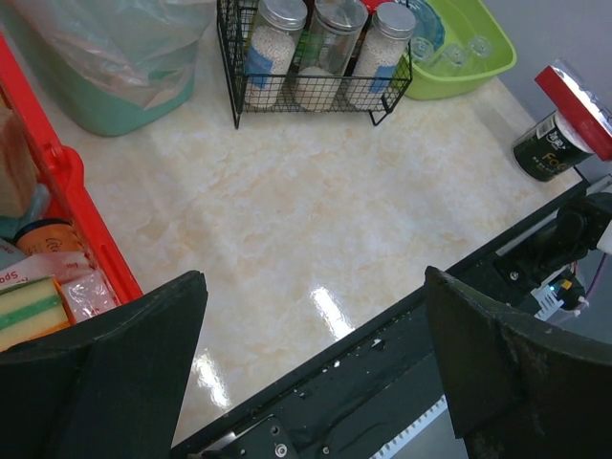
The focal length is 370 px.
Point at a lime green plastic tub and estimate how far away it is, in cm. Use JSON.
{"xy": [466, 18], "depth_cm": 79.8}
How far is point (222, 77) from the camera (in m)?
0.611
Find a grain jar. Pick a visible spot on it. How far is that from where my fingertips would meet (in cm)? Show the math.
Where the fingertips would meet: pixel (313, 278), depth ≈ 14.9 cm
Grain jar: pixel (279, 21), depth ≈ 43.3 cm
Ahead = object depth - fingertip depth = 43.3 - 14.9 = 28.4 cm
Right of the fingertips ≈ -3.7 cm
Down from the fingertips ≈ -26.3 cm
Total distance = √(ahead² + right² + down²) = √(28.4² + (-3.7)² + (-26.3)²) = 38.9 cm
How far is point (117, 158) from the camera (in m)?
0.508
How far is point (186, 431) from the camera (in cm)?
40.6
